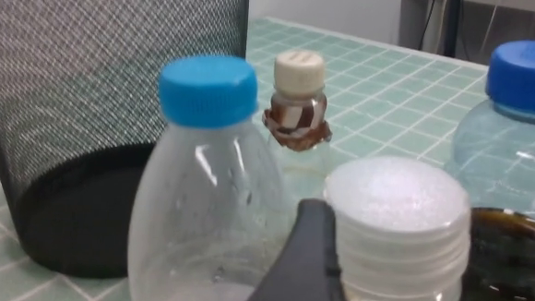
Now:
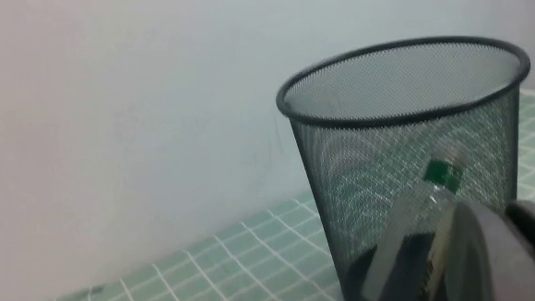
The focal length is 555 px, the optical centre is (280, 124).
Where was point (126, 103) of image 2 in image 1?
out of view
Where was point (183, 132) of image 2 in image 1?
out of view
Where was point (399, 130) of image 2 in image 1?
out of view
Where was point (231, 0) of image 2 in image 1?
out of view
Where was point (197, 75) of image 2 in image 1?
out of view
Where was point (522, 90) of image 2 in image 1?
[270, 19]
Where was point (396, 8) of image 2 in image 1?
out of view
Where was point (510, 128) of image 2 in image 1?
out of view
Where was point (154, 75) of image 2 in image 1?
out of view
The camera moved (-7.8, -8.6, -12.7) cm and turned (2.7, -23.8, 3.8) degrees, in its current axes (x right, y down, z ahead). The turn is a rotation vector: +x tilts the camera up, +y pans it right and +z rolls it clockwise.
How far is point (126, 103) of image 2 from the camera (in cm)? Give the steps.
Match in image 1: out of view, so can't triangulate
Estimated depth ≈ 72.1 cm
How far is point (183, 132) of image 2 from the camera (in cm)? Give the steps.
Match in image 1: out of view, so can't triangulate
Estimated depth ≈ 76.6 cm
